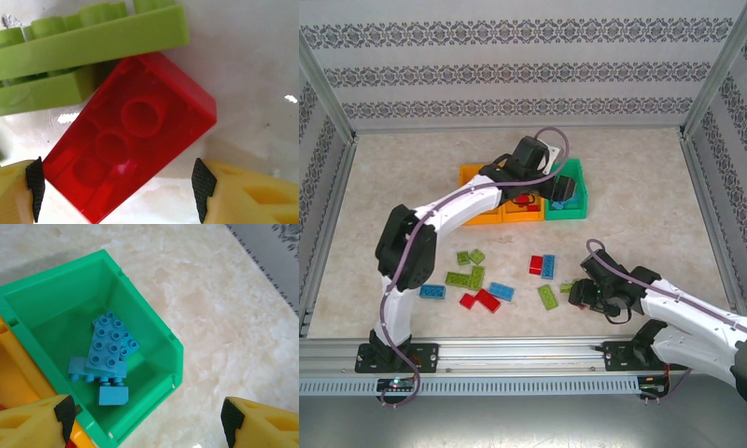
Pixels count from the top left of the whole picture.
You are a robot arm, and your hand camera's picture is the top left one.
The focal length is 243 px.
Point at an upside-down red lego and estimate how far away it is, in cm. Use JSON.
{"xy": [129, 138], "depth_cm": 8.0}
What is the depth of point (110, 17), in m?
0.072
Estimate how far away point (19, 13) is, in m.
0.101
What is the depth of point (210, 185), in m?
0.077
